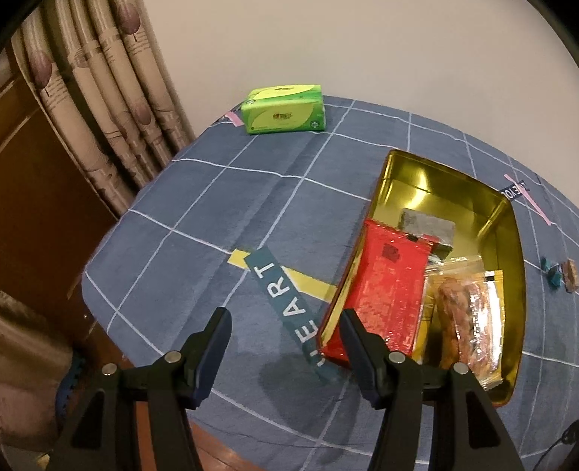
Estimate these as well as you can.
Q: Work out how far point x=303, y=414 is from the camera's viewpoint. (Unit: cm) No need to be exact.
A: The z-distance from the camera to point x=303, y=414 is 14 cm.
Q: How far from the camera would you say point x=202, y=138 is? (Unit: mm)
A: From the lens, point x=202, y=138 is about 396 mm away.
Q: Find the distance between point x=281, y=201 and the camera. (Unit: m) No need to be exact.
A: Point x=281, y=201 is at a depth of 0.27 m.
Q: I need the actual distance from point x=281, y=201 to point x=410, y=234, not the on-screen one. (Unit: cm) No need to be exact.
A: The distance separating point x=281, y=201 and point x=410, y=234 is roughly 15 cm.
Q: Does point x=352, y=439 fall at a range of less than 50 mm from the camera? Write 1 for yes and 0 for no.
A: 0
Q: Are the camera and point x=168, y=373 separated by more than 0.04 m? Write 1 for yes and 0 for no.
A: 1
